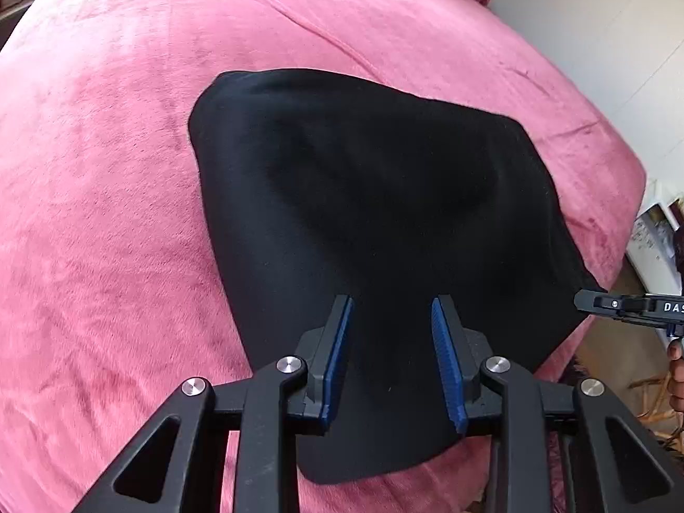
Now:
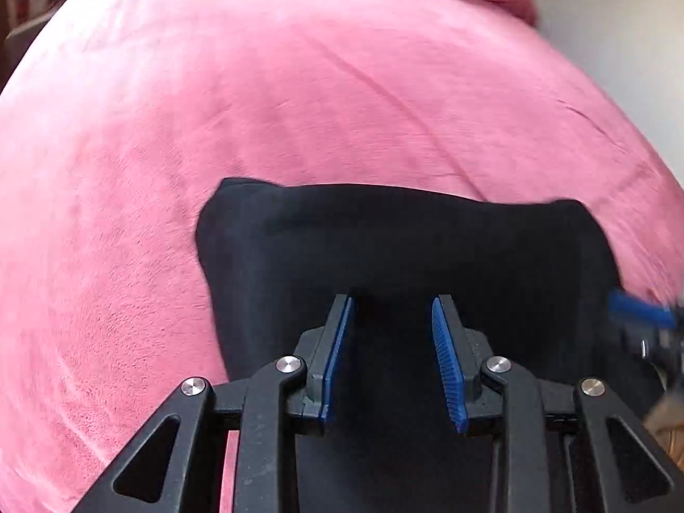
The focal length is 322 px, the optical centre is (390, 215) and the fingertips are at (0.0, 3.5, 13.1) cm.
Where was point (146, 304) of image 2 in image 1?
[139, 187]
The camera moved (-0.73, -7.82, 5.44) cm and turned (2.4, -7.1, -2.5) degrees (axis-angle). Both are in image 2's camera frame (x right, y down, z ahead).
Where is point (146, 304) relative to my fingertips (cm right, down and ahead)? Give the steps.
Same point in image 1: (139, 187)
Lens distortion: too large to triangulate
Estimated depth ≈ 15.4 cm
Right of the camera ≈ -15.3 cm
Down from the camera ≈ 5.6 cm
Offset = (right, down, depth) - fingertips = (-15.3, 5.6, 15.4) - (0.0, 3.5, 13.1) = (-15.3, 2.1, 2.3) cm
Would closing now pinch that exact spot? no
